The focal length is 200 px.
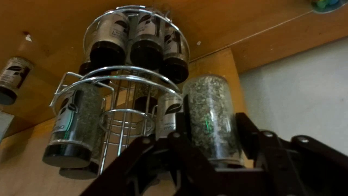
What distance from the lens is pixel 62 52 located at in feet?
1.305

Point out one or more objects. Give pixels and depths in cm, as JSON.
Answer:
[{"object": "bottle", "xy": [213, 115], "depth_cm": 15.6}]

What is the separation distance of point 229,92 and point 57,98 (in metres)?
0.187

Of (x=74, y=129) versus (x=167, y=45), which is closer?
(x=74, y=129)

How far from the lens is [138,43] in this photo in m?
0.264

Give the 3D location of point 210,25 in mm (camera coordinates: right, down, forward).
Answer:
(63, -129, 351)

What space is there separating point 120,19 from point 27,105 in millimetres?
424

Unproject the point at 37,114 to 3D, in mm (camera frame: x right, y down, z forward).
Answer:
(-399, 44, 581)

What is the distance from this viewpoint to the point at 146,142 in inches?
4.53

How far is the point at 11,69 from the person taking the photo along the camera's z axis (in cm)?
38.4

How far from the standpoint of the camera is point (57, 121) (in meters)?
0.221

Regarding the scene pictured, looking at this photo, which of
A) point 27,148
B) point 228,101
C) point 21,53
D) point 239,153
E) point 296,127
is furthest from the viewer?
point 27,148

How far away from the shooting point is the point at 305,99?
37.6cm

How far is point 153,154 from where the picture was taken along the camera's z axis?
11.4cm

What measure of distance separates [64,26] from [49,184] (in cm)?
35.4

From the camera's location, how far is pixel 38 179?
0.489 meters

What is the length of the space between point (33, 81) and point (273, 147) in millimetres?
531

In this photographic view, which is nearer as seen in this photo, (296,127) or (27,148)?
(296,127)
